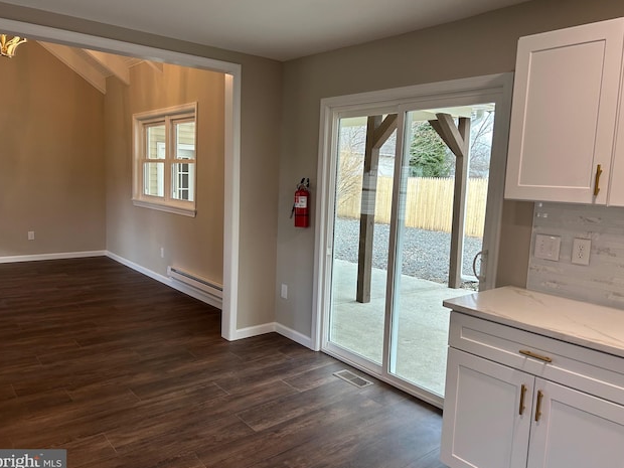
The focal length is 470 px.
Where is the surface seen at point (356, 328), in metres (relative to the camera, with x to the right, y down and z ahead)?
(0.36, 0.76, 3.76)

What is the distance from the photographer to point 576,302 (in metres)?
2.31

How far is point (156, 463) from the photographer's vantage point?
2373mm

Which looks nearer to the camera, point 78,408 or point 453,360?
point 453,360

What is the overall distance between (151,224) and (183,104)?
1780mm

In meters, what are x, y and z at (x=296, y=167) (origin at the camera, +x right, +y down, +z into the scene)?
(-0.14, -0.58, 4.08)

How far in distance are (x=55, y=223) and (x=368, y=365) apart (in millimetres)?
5887

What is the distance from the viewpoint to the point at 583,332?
1828mm

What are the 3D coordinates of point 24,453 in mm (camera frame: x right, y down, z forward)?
(-1504, 1148, 2428)

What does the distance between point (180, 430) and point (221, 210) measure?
2.70 m

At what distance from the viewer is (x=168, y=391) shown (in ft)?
10.4

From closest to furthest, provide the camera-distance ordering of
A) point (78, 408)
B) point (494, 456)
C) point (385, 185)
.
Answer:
point (494, 456), point (78, 408), point (385, 185)

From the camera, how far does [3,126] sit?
6.65 metres

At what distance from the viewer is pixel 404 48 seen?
3144 millimetres

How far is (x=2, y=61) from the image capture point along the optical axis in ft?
21.4

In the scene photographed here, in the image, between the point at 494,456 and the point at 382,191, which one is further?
the point at 382,191

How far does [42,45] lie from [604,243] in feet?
24.8

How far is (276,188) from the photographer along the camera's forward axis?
427 cm

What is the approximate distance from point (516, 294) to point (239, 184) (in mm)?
2453

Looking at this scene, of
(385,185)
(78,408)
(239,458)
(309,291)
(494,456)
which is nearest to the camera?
(494,456)

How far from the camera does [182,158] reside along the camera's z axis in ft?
18.8

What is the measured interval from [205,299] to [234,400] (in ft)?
7.66

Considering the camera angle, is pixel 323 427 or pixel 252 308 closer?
pixel 323 427
